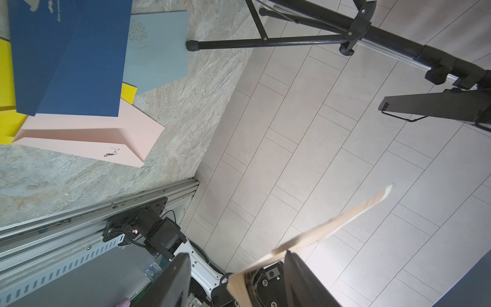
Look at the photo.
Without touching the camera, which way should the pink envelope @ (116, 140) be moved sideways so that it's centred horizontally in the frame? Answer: Right.
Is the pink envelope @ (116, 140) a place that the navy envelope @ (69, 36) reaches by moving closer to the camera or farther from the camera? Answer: Farther.
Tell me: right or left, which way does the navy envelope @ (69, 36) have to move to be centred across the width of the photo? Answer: Right.
